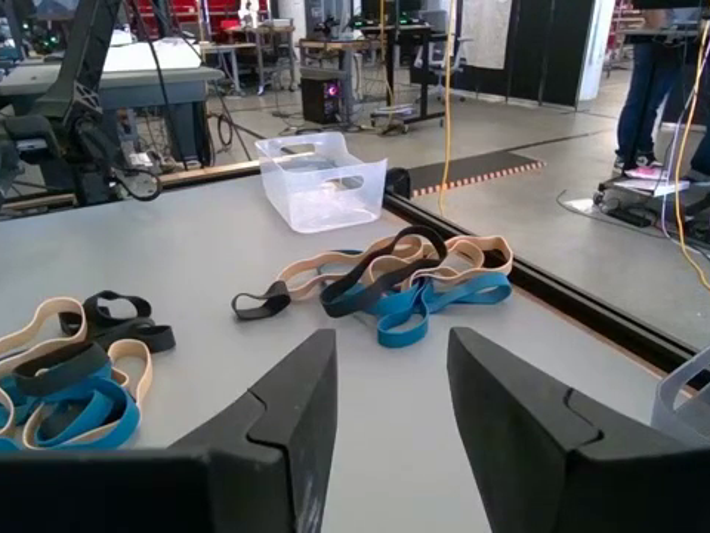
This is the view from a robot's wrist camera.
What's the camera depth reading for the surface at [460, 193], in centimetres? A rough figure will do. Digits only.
339
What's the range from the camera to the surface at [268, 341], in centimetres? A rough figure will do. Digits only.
41
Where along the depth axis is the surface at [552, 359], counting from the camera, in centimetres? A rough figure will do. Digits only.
38
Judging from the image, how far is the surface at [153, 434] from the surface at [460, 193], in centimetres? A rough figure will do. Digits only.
326
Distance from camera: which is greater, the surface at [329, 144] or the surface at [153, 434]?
surface at [329, 144]
